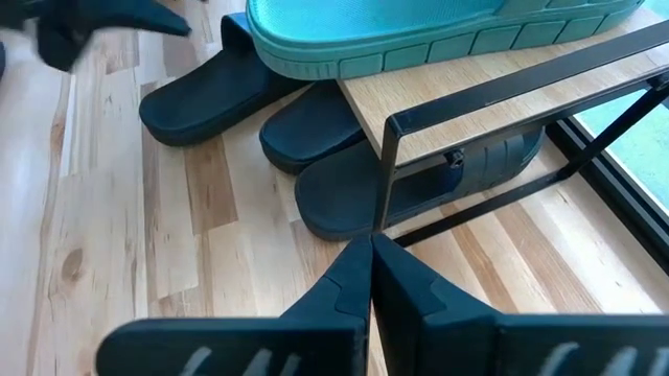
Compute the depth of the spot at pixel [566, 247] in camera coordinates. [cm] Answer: 28.8
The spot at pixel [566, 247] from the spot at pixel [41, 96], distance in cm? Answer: 61.0
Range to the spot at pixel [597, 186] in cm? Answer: 30.9
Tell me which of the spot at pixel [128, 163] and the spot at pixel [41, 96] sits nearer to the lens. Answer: spot at pixel [128, 163]
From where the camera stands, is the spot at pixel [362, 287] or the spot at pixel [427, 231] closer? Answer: spot at pixel [362, 287]
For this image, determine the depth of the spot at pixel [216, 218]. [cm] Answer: 32.2
